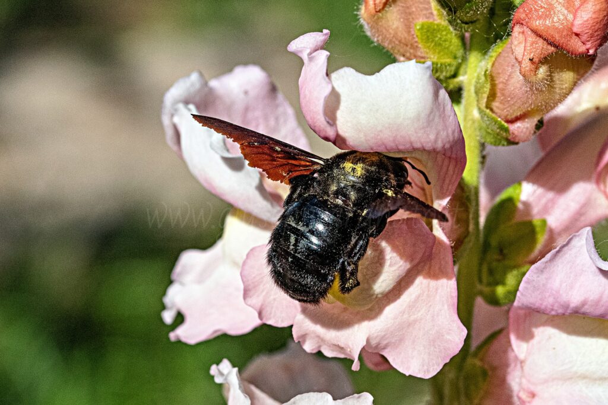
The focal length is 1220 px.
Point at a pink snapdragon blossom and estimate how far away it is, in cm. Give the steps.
Pixel: (391, 258)
Edges: (255, 67), (406, 373)
Span in pixels = √((406 − 255)² + (373 − 67)²) = 341 px
Real span ≈ 3.8 cm
Depth = focal length × real span / span in pixels = 1220 × 3.8 / 341 = 13.6 cm
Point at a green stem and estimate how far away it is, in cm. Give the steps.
Pixel: (471, 188)
Edges: (463, 356), (475, 32)
Span in pixels = √((475 − 463)² + (356 − 32)²) = 324 px
Real span ≈ 3.9 cm
Depth = focal length × real span / span in pixels = 1220 × 3.9 / 324 = 14.7 cm
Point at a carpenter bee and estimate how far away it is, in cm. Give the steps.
Pixel: (325, 209)
Edges: (192, 116), (367, 244)
Span in pixels = √((367 − 192)² + (244 − 116)²) = 217 px
Real span ≈ 2.3 cm
Depth = focal length × real span / span in pixels = 1220 × 2.3 / 217 = 12.9 cm
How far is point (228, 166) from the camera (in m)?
0.143
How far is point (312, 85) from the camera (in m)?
0.125
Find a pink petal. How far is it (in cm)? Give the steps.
Pixel: (383, 111)
Edges: (290, 48), (465, 156)
Span in pixels = √((465 − 290)² + (156 − 48)²) = 206 px
Real span ≈ 2.1 cm
Depth = focal length × real span / span in pixels = 1220 × 2.1 / 206 = 12.4 cm
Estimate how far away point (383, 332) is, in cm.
13.4
